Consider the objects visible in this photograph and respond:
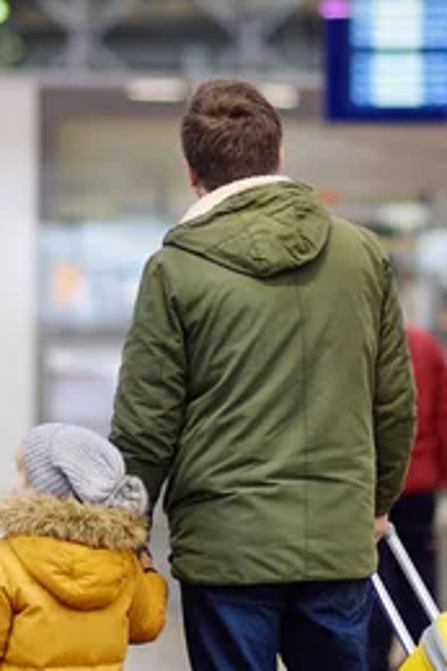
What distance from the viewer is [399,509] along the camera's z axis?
11.4 meters

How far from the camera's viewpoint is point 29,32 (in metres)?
45.8

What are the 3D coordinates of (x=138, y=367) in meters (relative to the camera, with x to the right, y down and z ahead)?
(-0.16, 0.06, 5.69)

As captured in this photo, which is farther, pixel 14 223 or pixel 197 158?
pixel 14 223

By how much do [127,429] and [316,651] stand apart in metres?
0.53

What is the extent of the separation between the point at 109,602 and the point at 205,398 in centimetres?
42

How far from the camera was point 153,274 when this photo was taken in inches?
225

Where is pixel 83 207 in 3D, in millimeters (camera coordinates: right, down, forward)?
(-801, -734, 17870)

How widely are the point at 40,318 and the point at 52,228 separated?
55 cm

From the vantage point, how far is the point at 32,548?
571 centimetres

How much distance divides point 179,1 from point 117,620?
4002 centimetres

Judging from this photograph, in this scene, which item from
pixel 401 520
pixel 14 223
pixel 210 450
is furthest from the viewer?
pixel 14 223

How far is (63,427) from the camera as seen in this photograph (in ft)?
19.2

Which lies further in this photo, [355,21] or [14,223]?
[14,223]

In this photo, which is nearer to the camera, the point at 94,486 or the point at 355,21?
the point at 94,486

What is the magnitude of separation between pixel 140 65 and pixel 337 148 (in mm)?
27465

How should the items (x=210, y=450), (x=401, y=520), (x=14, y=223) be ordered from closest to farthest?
1. (x=210, y=450)
2. (x=401, y=520)
3. (x=14, y=223)

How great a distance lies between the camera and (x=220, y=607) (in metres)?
5.65

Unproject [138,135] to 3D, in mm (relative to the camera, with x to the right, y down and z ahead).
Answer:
(-490, -1150, 17876)

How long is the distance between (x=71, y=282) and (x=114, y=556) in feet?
39.7

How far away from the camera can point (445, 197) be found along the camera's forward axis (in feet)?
60.1

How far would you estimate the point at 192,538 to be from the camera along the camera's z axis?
5.66 m

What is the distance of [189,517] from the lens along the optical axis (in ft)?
18.6
